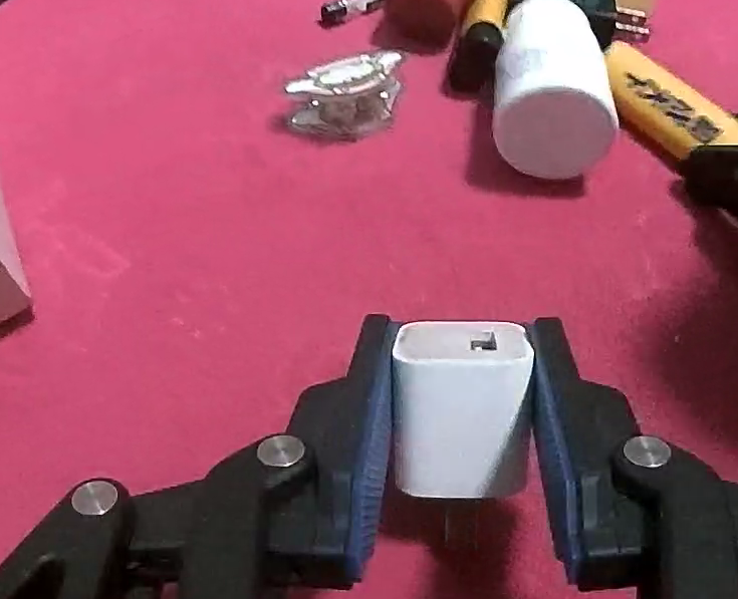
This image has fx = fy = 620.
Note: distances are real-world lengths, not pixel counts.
If I drew a straight line from pixel <641, 190> to pixel <734, 295>, how long would it be? Use a full sentence.
Answer: The 3D distance between pixel <641, 190> and pixel <734, 295> comes to 4.6 cm.
Taking depth into account, what's the distance between pixel <306, 21> and pixel <289, 45>? Use a full sentence.
Answer: Going straight from pixel <306, 21> to pixel <289, 45> covers 1.8 cm.
Pixel <289, 45> and pixel <239, 251>: which one is nearer to the camera? Use a full sentence.
Answer: Depth-wise, of pixel <289, 45> and pixel <239, 251>, the nearer is pixel <239, 251>.
Which sits in front relative to the camera, pixel <734, 295> or pixel <306, 21>? Use a full sentence.
Answer: Comparing pixel <734, 295> and pixel <306, 21>, the smaller distance from the camera belongs to pixel <734, 295>.
